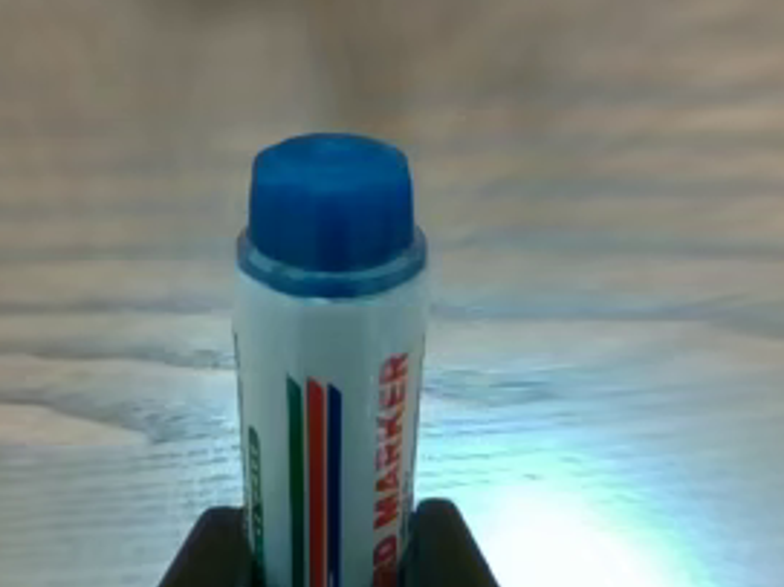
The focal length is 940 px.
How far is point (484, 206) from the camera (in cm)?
20.2
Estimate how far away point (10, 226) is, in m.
0.208
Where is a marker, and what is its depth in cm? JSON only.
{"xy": [334, 241], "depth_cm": 6.6}
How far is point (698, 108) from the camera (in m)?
0.196
